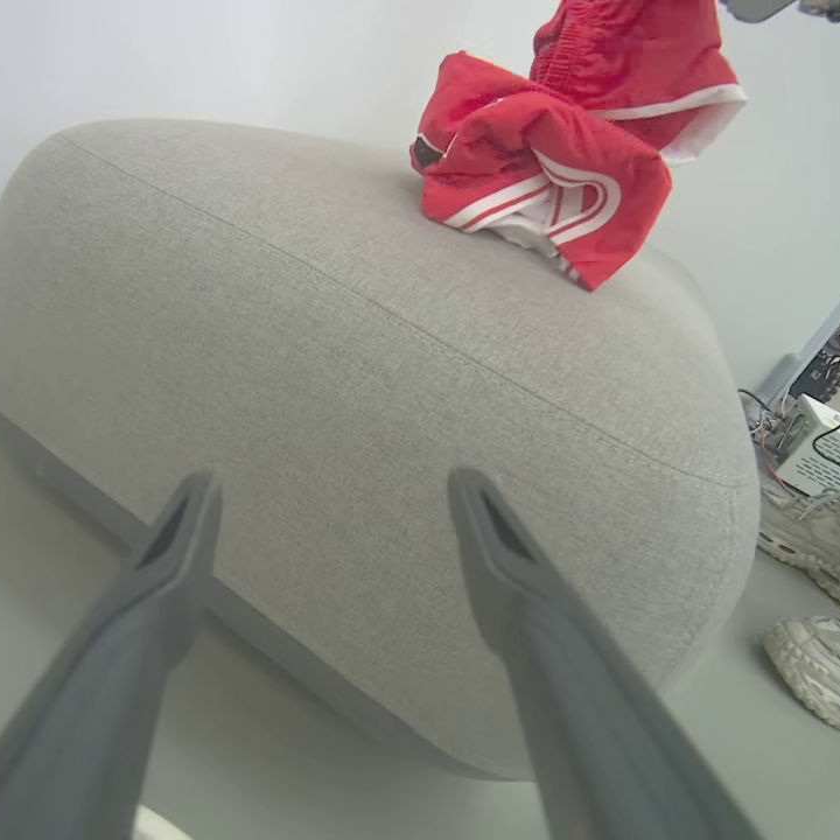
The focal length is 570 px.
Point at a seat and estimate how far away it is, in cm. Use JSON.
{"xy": [299, 327], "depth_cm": 31.4}
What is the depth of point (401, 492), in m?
0.306
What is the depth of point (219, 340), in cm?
33.2
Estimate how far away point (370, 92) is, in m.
0.982
